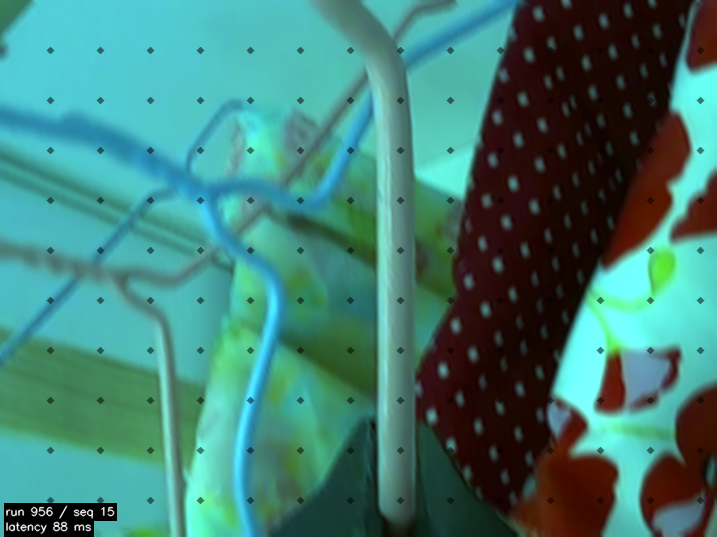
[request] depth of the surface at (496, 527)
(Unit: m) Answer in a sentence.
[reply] From where the picture was taken, the surface at (496, 527) is about 0.092 metres away.
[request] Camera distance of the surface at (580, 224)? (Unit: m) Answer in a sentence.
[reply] The camera is separated from the surface at (580, 224) by 0.295 metres.
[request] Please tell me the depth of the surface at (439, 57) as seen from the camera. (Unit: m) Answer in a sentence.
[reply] Measured from the camera, the surface at (439, 57) is 0.758 metres away.
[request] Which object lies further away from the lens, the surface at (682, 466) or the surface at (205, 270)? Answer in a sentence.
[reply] Measured from the camera, the farther of the surface at (682, 466) and the surface at (205, 270) is the surface at (205, 270).
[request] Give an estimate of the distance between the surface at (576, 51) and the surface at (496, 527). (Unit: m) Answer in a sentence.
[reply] A string stretched from the surface at (576, 51) to the surface at (496, 527) would measure 0.246 metres.
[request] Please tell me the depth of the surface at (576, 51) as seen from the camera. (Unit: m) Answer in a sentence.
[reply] The surface at (576, 51) is at a depth of 0.304 metres.
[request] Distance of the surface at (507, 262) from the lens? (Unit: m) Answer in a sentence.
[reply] From the look of it, the surface at (507, 262) is 0.288 metres from the camera.
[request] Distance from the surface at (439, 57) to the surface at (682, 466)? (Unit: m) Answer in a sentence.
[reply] The segment joining the surface at (682, 466) and the surface at (439, 57) has a length of 0.575 metres.
